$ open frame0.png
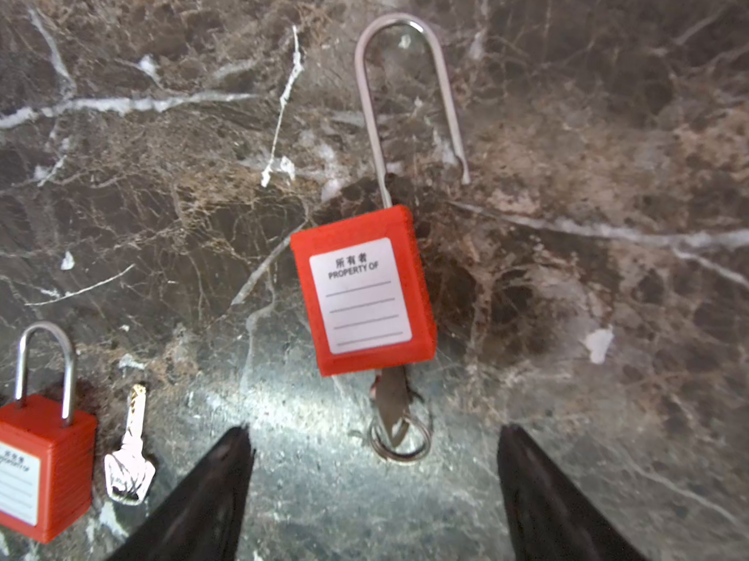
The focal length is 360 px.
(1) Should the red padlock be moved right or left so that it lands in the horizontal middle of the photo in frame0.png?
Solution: Right
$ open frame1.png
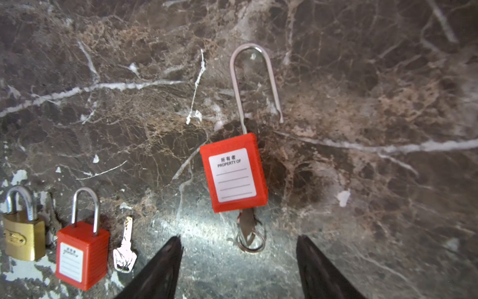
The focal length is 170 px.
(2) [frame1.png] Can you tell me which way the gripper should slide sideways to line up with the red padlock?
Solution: Left
